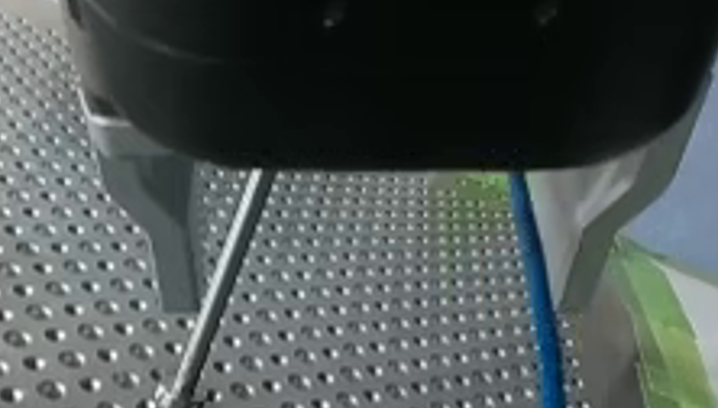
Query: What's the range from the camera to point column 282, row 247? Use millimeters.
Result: 477
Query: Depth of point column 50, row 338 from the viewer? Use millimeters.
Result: 346
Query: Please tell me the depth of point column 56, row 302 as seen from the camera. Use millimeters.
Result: 360
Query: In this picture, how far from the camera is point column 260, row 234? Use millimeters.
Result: 483
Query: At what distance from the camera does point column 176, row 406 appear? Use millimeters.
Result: 328
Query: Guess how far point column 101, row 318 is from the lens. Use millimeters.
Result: 363
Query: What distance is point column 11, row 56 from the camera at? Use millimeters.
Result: 566
